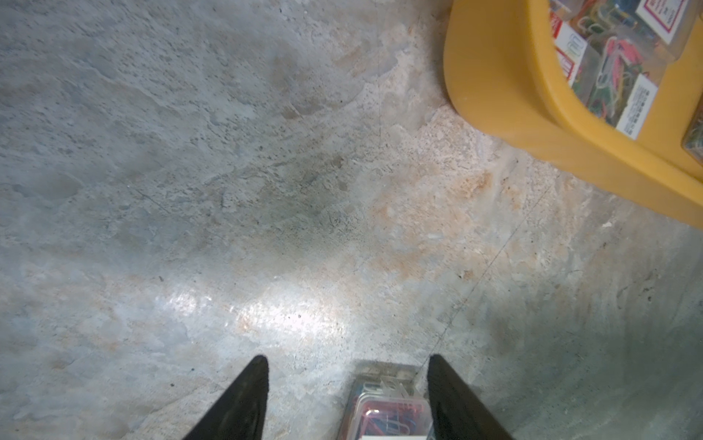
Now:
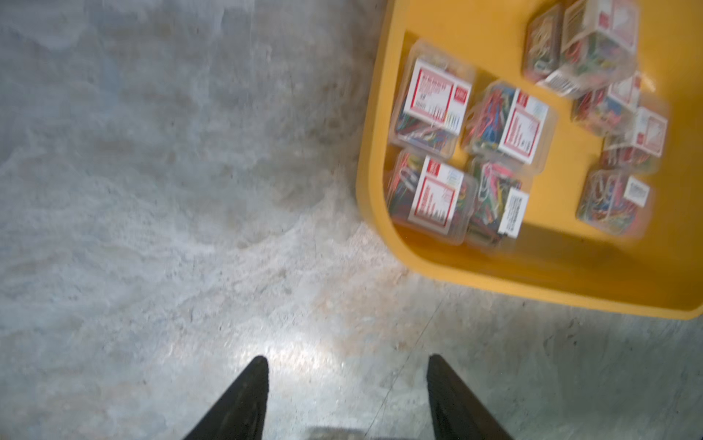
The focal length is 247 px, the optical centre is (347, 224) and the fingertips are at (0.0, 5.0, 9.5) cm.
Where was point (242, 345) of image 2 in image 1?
[284, 248]
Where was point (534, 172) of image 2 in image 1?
[668, 60]
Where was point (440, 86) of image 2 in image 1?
out of view
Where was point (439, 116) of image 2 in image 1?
out of view
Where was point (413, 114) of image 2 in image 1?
out of view
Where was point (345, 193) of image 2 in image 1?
[422, 64]
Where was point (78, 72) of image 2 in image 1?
out of view
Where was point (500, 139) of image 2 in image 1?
[638, 1]
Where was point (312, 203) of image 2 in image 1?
[381, 70]
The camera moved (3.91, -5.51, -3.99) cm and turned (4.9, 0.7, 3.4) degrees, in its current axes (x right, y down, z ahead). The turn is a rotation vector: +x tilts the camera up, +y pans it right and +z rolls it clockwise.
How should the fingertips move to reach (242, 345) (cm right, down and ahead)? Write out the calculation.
Same point in image 1: (284, 248)
Lens distortion: small, but non-square pixels can throw off triangulation
Estimated depth ≈ 17.8 cm
Right of the camera ≈ -7.5 cm
Down from the camera ≈ 8.1 cm
From the fingertips = (right, down, depth) - fingertips = (-7.5, 8.1, 17.8) - (0.0, 5.0, 9.5) = (-7.5, 3.1, 8.3) cm
Is that point where the fingertips would close? no
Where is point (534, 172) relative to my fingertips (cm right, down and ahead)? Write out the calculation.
Same point in image 1: (668, 60)
Lens distortion: small
With the camera's turn undone = (668, 60) rotated by (-4.9, -0.7, -3.4) degrees = (635, 74)
Shift in x = 635 - 534 = 101 px
Pixels from centre = 635 - 347 = 288 px
Depth = (focal length × move right - pixels from centre × move ahead) / shift = (247 × 3.91 - 288 × (-3.99)) / 101 = (965.77 - (-1149.12)) / 101 = 2114.89 / 101 = 20.9 cm
Right of the camera ≈ 15.9 cm
Down from the camera ≈ -4.1 cm
From the fingertips = (right, down, depth) - fingertips = (15.9, -4.1, 20.9) - (0.0, 5.0, 9.5) = (15.9, -9.1, 11.4) cm
Is that point where the fingertips would close? no
